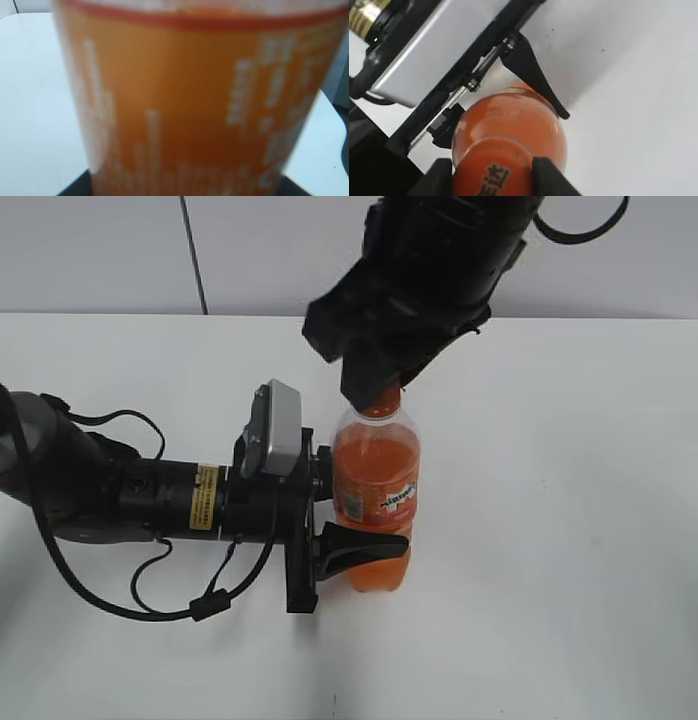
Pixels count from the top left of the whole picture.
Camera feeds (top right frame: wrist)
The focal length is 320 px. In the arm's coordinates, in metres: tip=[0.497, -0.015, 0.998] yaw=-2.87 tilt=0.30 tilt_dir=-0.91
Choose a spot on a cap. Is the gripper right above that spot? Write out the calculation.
Cap: pixel (489, 193)
Spot straight below the gripper: (493, 182)
Gap right in the image ≈ 0.000 m
Gap up in the image ≈ -0.001 m
Image right, in the arm's axes = (cos(yaw), sin(yaw)) = (cos(-2.87), sin(-2.87)) = (-0.963, -0.268)
Image up, in the arm's axes = (-sin(yaw), cos(yaw)) = (0.268, -0.963)
Move = gap right × image right + gap up × image up = 0.000 × (-0.963, -0.268) + (-0.001) × (0.268, -0.963) = (0.000, 0.001) m
Goal = tip + move = (0.497, -0.015) + (0.000, 0.001) = (0.497, -0.014) m
Length of the move = √(0.000² + 0.001²) = 0.001 m
Lined up (within 0.02 m)? 0.001 < 0.02, so yes
